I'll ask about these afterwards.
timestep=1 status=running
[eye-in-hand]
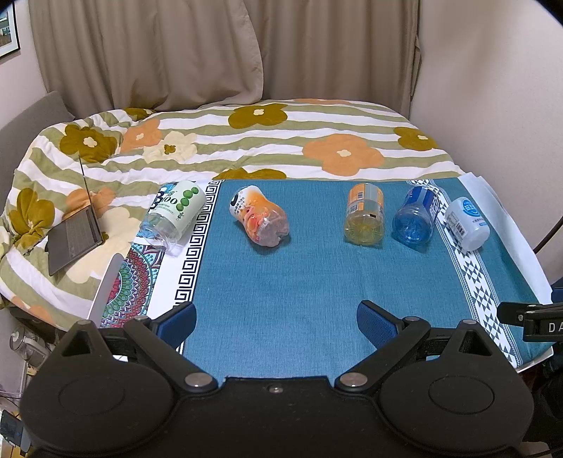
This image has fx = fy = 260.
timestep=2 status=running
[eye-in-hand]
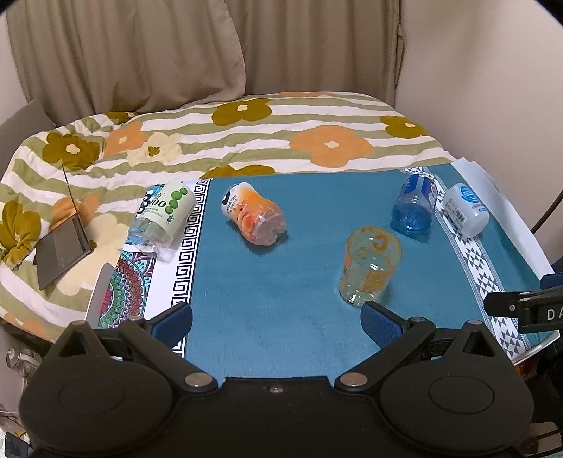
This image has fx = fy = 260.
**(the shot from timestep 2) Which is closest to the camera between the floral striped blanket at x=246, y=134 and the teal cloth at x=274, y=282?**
the teal cloth

